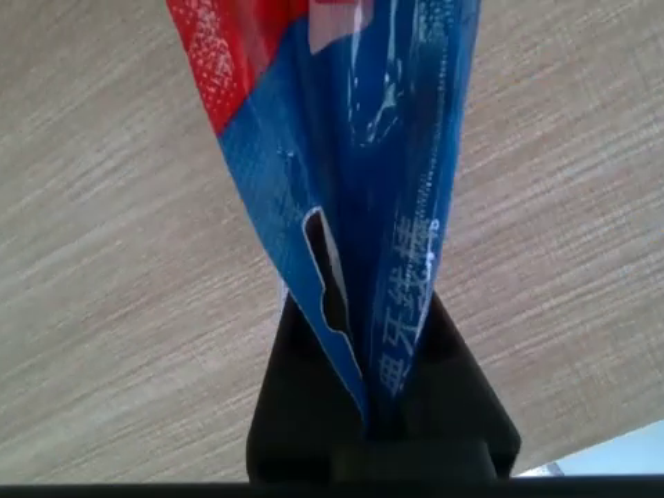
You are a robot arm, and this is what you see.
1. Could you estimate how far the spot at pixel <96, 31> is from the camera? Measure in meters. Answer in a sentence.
The distance between the lens and the spot at pixel <96, 31> is 0.172m.
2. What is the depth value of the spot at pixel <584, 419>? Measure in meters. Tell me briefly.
The spot at pixel <584, 419> sits 0.206m from the camera.
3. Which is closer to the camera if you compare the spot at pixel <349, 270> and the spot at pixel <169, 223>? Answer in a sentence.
When the spot at pixel <349, 270> and the spot at pixel <169, 223> are compared by distance to the camera, the closer is the spot at pixel <349, 270>.
